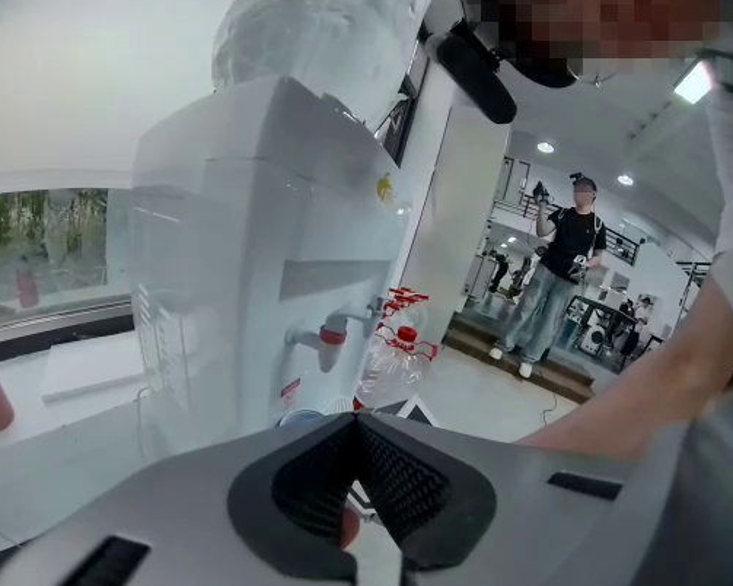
Figure out whether the surface at [560, 362] or the surface at [241, 168] is nearer the camera.

The surface at [241, 168]

The surface at [491, 155] or the surface at [391, 191]: which one is farther away from the camera?

The surface at [491, 155]

Please estimate how far the surface at [200, 169] lies from the surface at [491, 155].

63.1 inches

Where along the depth axis is the surface at [490, 210], counting from the camera?

48.3 inches

Between the surface at [421, 419] and the surface at [200, 169], which is nearer the lens?

The surface at [200, 169]

Compute the norm of the vector from the surface at [391, 191] to the surface at [490, 210].

51.9 inches

How far is it from the surface at [560, 362] over to the surface at [241, 168]?

111.0 inches

